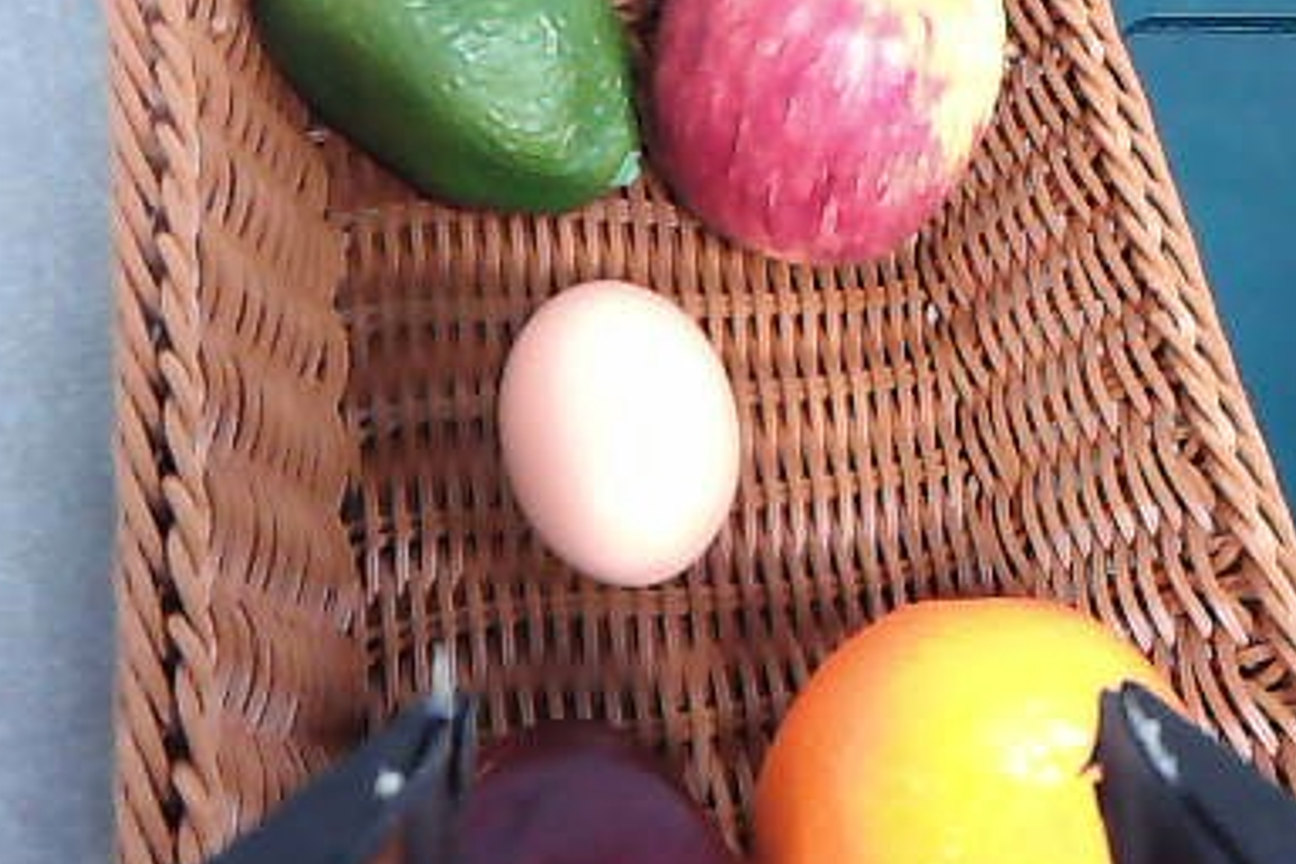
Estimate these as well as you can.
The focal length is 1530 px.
**Would a finger opening of 3 cm be too small for the egg? Yes or no?**
yes

**Work out the camera-relative left/right, up/down and forward/back move that takes the green fruit at (430,21) to the spot where the brown woven wicker basket at (1000,410) is.**
11.2 cm right; 7.3 cm down; 4.3 cm forward

**From the camera's view, to reach the brown woven wicker basket at (1000,410), which way must the egg travel horizontally?**
right

**If you start at the green fruit at (430,21) and move toward the egg in the picture, do you go down or up?**
down

